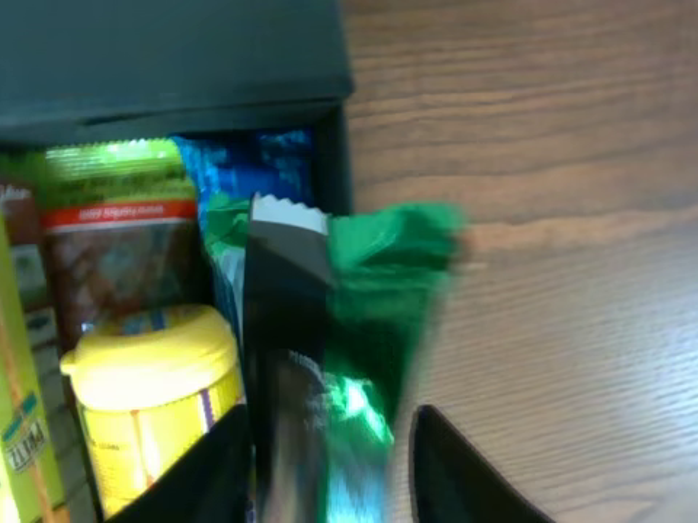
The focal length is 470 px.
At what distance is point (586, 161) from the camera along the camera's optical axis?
0.254m

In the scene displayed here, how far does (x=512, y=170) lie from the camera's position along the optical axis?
0.246m

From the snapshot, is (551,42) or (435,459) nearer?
(435,459)

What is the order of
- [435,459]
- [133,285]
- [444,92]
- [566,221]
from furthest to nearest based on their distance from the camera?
[566,221] → [444,92] → [133,285] → [435,459]

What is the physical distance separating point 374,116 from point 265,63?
9.3cm

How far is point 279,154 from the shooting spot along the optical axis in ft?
0.626

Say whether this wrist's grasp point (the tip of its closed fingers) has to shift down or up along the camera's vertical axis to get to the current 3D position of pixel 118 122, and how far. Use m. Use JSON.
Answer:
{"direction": "up", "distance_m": 0.076}

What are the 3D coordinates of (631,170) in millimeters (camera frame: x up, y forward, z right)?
(49, 260, 153)

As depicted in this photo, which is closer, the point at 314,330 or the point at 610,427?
the point at 314,330

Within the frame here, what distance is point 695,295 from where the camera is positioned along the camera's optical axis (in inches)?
11.28

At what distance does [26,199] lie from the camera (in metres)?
0.173

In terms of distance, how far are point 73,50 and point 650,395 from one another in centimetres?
34.3

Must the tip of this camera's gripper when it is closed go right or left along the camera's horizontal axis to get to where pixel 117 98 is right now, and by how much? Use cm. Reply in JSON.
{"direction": "left", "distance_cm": 6.2}

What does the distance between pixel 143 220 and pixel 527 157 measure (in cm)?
18.8

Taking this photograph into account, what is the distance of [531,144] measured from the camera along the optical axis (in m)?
0.245

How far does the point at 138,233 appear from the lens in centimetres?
19.0

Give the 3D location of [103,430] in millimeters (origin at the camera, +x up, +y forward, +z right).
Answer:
(-55, 149, -80)

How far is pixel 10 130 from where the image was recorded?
13.3 centimetres

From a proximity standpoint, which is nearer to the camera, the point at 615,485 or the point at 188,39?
the point at 188,39

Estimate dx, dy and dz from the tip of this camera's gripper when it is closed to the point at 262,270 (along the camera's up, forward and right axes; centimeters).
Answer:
(3.2, 0.7, -1.4)

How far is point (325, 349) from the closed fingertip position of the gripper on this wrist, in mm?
16

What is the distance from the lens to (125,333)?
15.7cm

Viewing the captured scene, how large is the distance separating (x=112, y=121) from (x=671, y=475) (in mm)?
376

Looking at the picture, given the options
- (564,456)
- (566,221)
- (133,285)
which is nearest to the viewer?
(133,285)

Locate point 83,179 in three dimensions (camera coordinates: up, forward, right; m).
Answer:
(0.033, 0.186, -0.108)

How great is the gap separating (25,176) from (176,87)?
0.088m

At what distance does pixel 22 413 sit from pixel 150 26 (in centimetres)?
12.9
